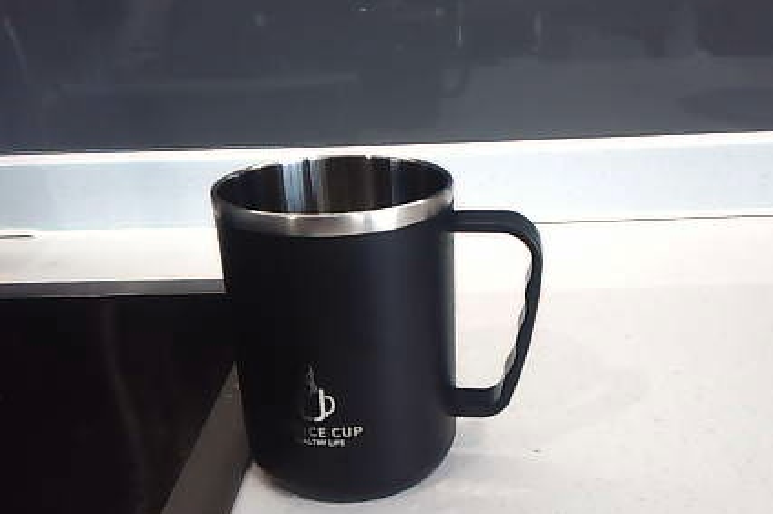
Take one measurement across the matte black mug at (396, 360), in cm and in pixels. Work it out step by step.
True size ≈ 12.6 cm
Opposite edges: (366, 158), (415, 482)
Apparent size = √((415 - 366)² + (482 - 158)²) = 328 px
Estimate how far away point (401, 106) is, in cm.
57.8
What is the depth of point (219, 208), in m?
0.269
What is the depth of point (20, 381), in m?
0.466
